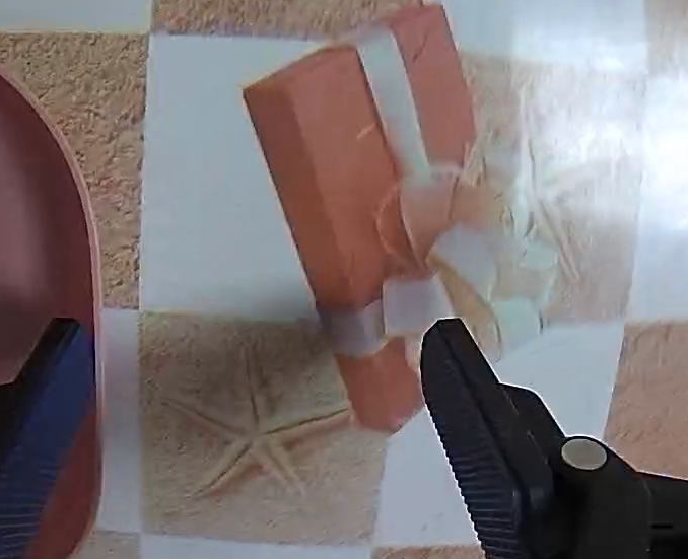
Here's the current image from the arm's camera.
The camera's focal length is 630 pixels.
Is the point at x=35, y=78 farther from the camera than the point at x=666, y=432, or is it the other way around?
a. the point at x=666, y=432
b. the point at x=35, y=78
a. the point at x=666, y=432
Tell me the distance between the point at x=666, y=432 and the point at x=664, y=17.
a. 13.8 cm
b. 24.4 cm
a. 13.8 cm
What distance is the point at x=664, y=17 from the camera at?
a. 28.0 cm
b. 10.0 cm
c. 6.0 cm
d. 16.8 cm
d. 16.8 cm
